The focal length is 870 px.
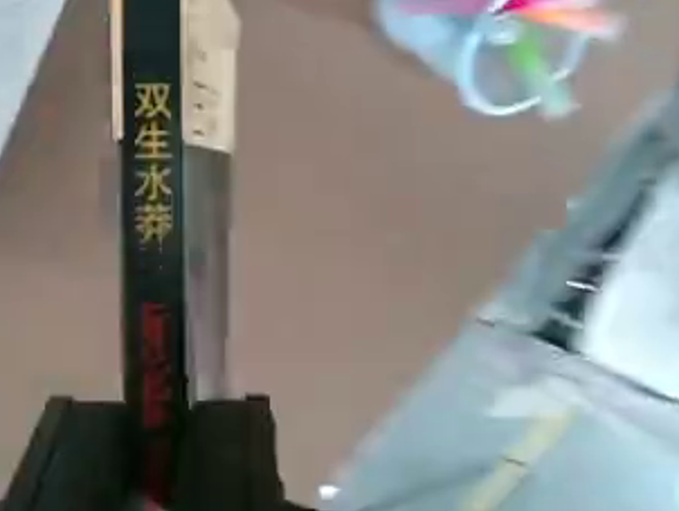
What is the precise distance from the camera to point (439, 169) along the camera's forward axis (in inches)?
27.83

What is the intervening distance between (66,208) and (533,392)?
89.3 cm

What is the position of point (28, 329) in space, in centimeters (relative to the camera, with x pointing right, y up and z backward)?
(-21.5, -5.2, -58.6)

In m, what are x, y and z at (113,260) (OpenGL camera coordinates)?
(-0.155, -0.003, -0.587)

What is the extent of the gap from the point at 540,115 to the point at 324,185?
20.1cm

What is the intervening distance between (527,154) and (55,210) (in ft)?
1.32

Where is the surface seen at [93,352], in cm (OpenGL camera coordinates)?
(-18.1, -7.1, -63.1)

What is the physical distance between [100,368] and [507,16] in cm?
38.0

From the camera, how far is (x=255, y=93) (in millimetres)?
563

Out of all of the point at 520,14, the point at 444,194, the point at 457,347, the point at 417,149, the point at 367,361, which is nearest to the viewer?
the point at 520,14

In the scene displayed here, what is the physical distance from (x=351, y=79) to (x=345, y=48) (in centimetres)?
2.7

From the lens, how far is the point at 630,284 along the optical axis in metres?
1.18

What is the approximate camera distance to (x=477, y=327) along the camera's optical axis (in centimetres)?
87.8

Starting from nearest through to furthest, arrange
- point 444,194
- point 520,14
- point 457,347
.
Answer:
point 520,14
point 444,194
point 457,347

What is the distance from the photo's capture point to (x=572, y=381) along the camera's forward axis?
125.6cm

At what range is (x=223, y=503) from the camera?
11.6 cm

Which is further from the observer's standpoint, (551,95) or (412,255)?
(412,255)

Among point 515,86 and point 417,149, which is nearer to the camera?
point 515,86

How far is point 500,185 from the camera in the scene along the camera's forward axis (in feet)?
2.49

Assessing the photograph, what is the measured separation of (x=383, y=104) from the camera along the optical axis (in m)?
0.63

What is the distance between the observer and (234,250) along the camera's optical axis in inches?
25.39

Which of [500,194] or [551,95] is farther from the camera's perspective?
[500,194]

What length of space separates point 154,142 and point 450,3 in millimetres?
429
